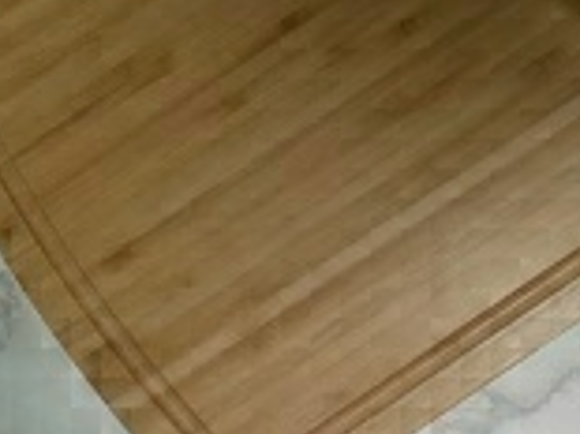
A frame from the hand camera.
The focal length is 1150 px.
The depth at the cutting board @ (372, 151) is 47.5 cm.
Relative to the camera, point (402, 233) sits at a depth of 47.3 cm.
Seen from the camera, point (484, 286) lies at a depth of 46.8 cm.
Point (574, 387) sits 47.5 cm from the camera.
